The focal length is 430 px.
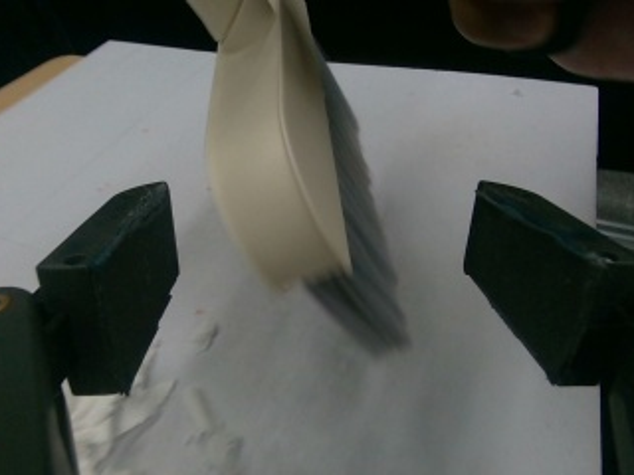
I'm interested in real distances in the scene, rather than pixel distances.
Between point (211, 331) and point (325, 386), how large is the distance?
0.213 ft

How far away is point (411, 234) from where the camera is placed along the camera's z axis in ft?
0.828

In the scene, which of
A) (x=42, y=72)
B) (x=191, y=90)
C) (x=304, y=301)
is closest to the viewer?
(x=304, y=301)

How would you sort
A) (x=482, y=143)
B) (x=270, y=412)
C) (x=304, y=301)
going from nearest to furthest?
(x=270, y=412), (x=304, y=301), (x=482, y=143)

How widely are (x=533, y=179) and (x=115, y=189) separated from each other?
0.932ft

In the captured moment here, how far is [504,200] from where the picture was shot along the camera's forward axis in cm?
9.8

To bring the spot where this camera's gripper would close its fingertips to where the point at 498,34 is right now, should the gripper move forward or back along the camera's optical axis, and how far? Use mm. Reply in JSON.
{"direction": "forward", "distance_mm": 26}

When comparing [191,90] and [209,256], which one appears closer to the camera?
[209,256]

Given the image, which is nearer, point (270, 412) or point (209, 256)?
point (270, 412)

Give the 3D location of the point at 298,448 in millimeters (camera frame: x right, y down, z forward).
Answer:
(-8, 86, 174)

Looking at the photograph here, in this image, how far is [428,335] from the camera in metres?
0.206

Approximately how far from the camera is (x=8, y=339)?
0.062 metres

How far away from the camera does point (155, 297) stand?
3.70 inches

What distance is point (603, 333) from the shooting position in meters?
0.078

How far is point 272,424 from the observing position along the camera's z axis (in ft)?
0.595

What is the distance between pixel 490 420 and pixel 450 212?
124 millimetres

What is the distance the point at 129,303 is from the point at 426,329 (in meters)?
0.158

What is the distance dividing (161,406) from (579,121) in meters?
0.331

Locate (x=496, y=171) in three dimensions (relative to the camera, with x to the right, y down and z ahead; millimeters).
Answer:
(117, -43, 286)

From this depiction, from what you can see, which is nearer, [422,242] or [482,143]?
[422,242]

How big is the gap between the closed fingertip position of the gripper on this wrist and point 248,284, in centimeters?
13.6

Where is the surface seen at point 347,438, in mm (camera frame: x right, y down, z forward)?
(12, 82, 176)

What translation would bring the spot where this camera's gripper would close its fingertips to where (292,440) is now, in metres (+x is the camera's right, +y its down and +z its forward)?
(-0.011, 0.088, 0.069)

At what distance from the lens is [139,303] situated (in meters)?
0.086

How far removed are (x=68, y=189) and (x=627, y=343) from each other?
0.336 metres

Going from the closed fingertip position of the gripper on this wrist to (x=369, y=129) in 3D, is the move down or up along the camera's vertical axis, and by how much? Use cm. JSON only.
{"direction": "up", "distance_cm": 7.8}

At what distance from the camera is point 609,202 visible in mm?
1018
